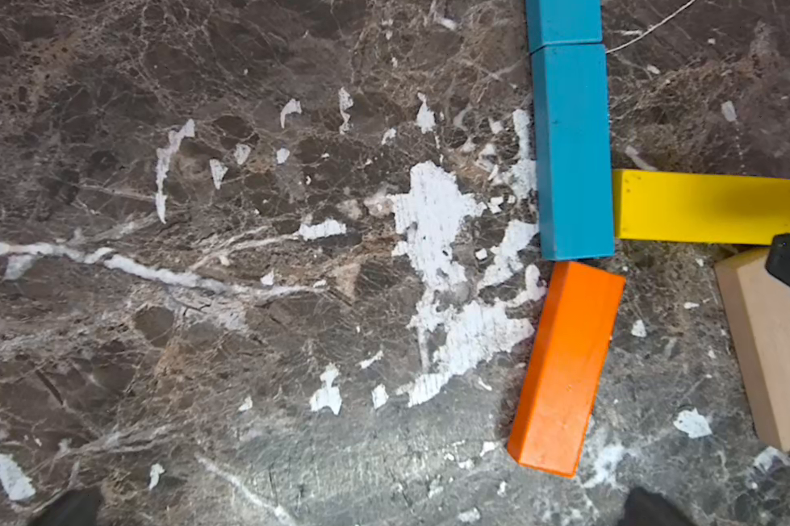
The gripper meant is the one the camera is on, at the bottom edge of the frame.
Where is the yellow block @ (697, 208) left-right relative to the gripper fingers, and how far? Seen from the wrist camera, the yellow block @ (697, 208) is offset from the fingertips by 15.7 cm to the right.
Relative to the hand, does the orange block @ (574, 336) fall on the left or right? With respect to the fingers, the orange block @ (574, 336) is located on the right.
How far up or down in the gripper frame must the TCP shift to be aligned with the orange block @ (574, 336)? The up/down move of the end effector in its own frame that lines it up with the orange block @ (574, 336) is 7.0 cm down.
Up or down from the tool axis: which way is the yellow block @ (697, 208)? To aim directly at the yellow block @ (697, 208), the end effector must shift, in its own frame, down.
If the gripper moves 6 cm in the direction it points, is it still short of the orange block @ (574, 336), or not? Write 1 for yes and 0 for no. 1
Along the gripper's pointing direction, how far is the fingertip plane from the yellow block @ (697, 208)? In the gripper's forward direction, the gap from the tips to the yellow block @ (697, 208) measures 16.4 cm.
